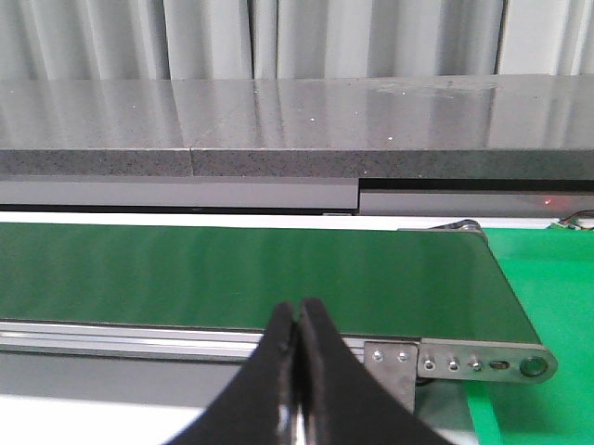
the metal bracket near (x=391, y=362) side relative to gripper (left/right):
Right.
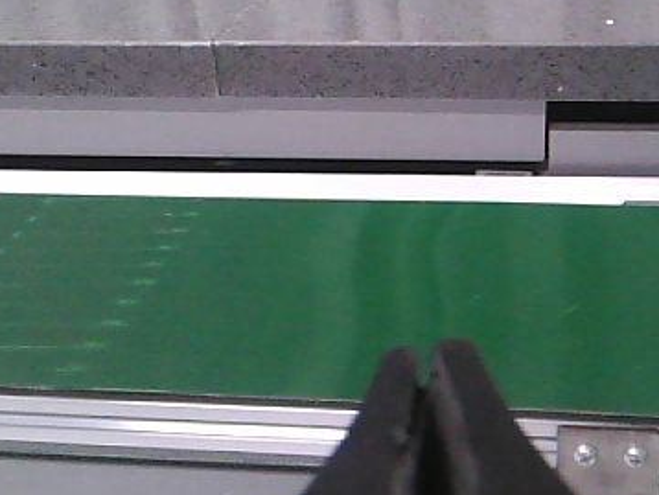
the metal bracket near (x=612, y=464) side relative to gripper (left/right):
Right.
